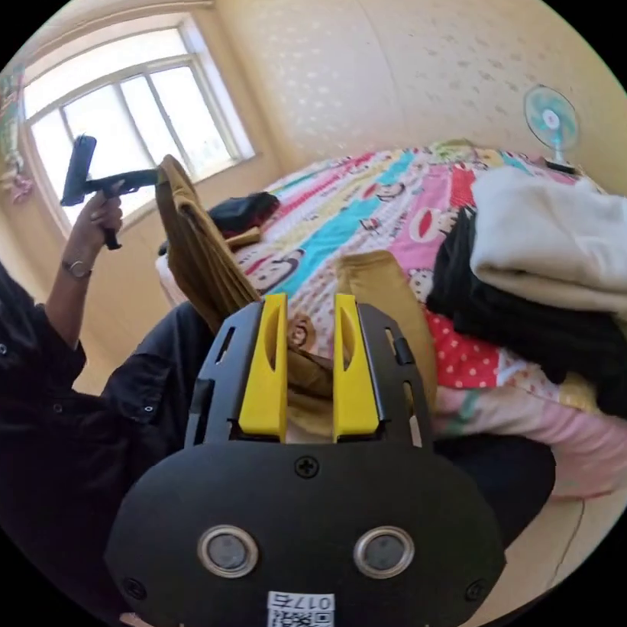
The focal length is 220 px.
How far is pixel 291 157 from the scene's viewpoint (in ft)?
6.363

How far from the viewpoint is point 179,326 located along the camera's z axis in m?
0.477

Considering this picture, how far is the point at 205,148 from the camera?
1637 mm

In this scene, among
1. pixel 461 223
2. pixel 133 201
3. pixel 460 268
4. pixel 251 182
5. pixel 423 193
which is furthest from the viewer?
pixel 251 182

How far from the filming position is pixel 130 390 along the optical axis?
0.299 metres

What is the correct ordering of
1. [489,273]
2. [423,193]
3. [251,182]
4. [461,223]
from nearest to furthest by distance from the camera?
[489,273] < [461,223] < [423,193] < [251,182]

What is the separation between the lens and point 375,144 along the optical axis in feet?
4.636

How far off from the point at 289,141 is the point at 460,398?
250.0 centimetres

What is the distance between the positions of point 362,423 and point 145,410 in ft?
1.326

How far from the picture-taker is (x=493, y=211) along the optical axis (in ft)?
0.529

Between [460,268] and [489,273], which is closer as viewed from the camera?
[489,273]

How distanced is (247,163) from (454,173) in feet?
6.143

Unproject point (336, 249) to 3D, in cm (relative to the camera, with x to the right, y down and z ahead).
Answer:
(5.4, -15.1, 49.2)

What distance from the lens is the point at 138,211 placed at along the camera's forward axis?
130.4cm

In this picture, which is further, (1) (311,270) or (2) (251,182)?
(2) (251,182)

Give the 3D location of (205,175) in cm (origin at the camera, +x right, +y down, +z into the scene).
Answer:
(-102.9, -130.1, 163.2)

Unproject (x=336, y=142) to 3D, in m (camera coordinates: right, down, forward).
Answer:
(0.217, -1.538, 1.574)

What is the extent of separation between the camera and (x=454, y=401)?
0.711 feet

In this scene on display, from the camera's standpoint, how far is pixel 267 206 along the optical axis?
912 mm

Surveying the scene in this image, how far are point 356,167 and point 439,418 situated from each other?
4.695 feet

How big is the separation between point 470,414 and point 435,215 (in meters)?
0.499

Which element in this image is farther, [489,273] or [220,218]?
[220,218]

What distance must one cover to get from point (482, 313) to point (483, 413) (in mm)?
123
